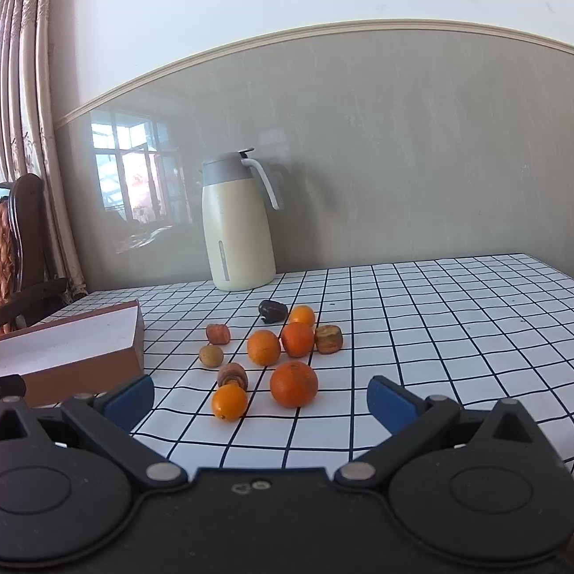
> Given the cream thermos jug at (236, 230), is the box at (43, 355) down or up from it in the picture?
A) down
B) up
A) down
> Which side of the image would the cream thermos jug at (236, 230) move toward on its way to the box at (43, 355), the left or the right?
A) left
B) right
A) left
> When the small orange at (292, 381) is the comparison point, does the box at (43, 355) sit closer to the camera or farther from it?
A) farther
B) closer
A) farther
